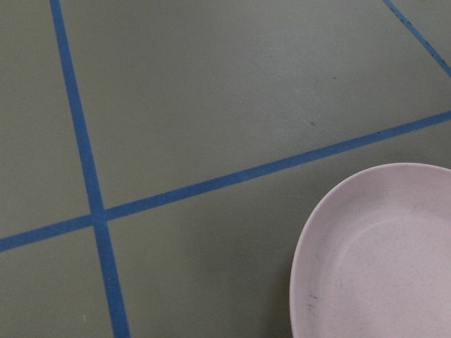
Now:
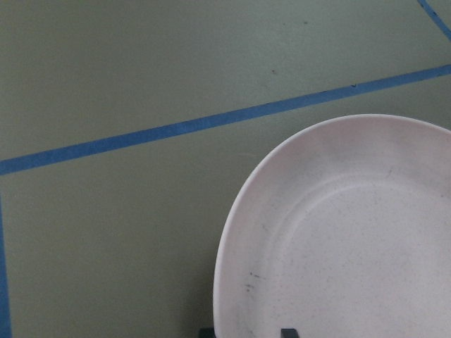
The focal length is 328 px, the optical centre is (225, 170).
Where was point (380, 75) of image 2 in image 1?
[401, 122]
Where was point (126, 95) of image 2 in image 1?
[196, 149]
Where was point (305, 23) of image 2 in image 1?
[334, 78]
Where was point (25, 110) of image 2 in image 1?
[120, 166]
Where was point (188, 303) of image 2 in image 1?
[264, 320]
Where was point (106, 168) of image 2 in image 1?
[188, 212]
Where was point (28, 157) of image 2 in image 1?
[127, 205]
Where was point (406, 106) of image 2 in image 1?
[424, 148]
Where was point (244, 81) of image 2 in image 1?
[289, 132]
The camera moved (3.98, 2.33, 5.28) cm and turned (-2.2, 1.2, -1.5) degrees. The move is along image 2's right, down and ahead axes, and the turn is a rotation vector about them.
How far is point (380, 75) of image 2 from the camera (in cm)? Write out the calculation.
Same point in image 1: (401, 122)
Lens distortion: small
Without the rotation = (401, 122) rotated by (2.2, -1.2, 1.5) degrees = (395, 114)
Disparity in y = 114 - 75 = 39 px
Pixels from centre = 114 - 170 = -56 px
Depth = (focal length · move down - pixels from centre · move ahead) / disparity = (328 · 2.33 - (-56) · 5.28) / 39 = (764.24 - (-295.68)) / 39 = 1059.92 / 39 = 27.2 cm
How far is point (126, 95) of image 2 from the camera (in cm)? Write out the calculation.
Same point in image 1: (196, 149)
Lens distortion: small
Without the rotation = (196, 149) rotated by (2.2, -1.2, 1.5) degrees = (190, 135)
Disparity in x = 190 - 126 = 64 px
Pixels from centre = 190 - 225 = -35 px
Depth = (focal length · move right - pixels from centre · move ahead) / disparity = (328 · 3.98 - (-35) · 5.28) / 64 = (1305.44 - (-184.8)) / 64 = 1490.24 / 64 = 23.3 cm
